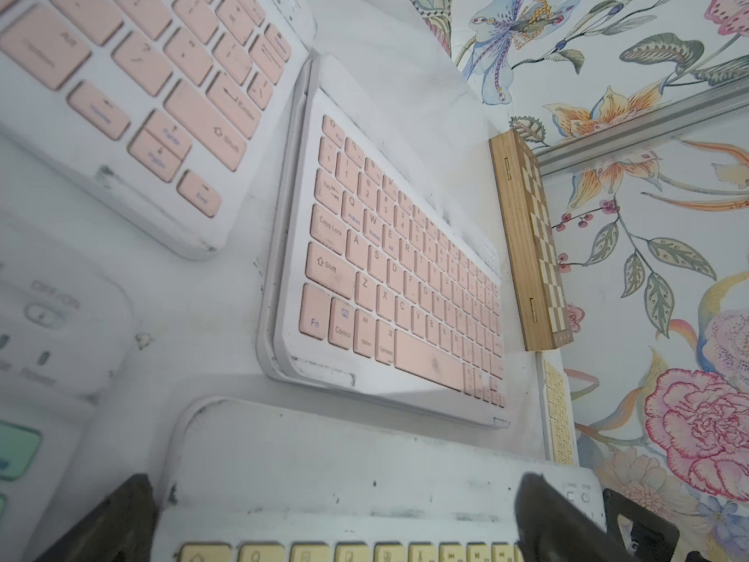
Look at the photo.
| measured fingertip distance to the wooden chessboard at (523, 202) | 41.0 cm. |
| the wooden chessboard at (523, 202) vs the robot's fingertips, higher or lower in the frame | Higher. |
